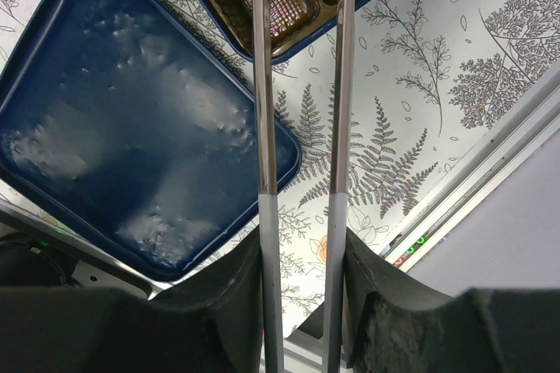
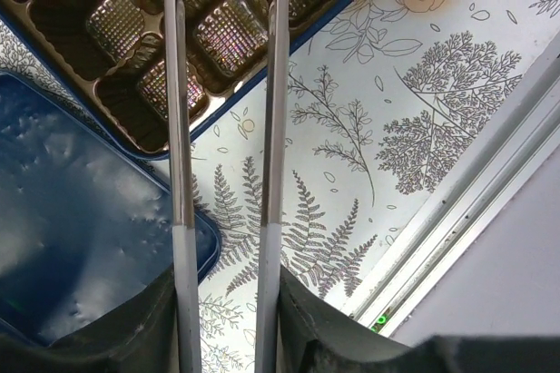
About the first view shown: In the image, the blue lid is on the left.
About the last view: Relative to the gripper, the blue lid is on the left.
